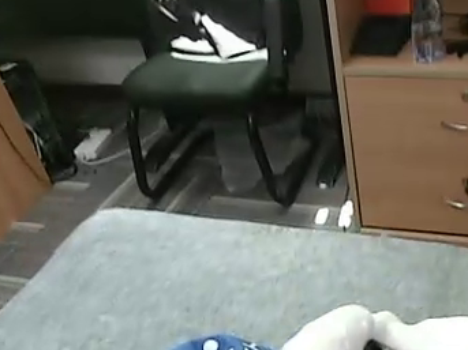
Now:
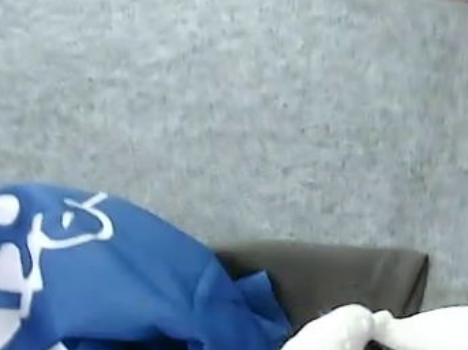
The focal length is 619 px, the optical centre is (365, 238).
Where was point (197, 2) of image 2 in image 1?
[293, 243]
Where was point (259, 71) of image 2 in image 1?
[331, 284]
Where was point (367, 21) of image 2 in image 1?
[396, 257]
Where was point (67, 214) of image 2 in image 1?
[242, 349]
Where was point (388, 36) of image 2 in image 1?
[409, 266]
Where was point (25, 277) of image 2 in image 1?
out of view
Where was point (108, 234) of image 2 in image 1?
out of view
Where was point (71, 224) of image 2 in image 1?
out of view
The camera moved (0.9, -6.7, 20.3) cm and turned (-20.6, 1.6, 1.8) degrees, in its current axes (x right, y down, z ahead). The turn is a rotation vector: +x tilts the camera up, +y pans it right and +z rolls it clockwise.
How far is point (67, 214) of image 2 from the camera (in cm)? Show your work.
Same point in image 1: (242, 349)
Lens distortion: small
With the camera's turn undone = (242, 349) rotated by (20.6, -1.6, -1.8) degrees = (224, 128)
Shift in x = 224 − 67 = 157 px
Pixels from centre = 224 − 365 = -141 px
Depth = (focal length × move right − pixels from centre × move ahead) / shift = (619 × 0.9 − (-141) × 20.3) / 157 = (557.1 − (-2862.3)) / 157 = 3419.4 / 157 = 21.8 cm
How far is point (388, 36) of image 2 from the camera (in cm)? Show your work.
Same point in image 1: (409, 266)
Lens distortion: small
With the camera's turn undone = (409, 266) rotated by (20.6, -1.6, -1.8) degrees = (391, 36)
Shift in x = 391 − 388 = 3 px, too small to triangulate
Depth ≈ 35.1 cm
